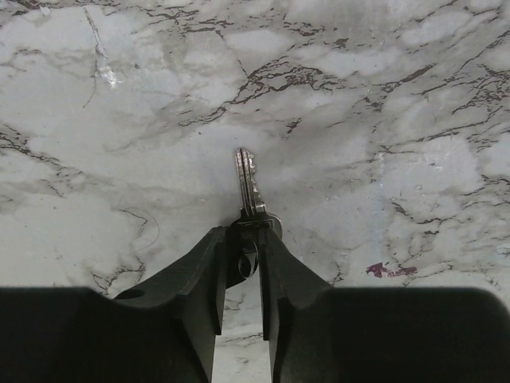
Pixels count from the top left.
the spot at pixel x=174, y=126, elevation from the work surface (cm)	0.0
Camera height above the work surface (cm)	13.3
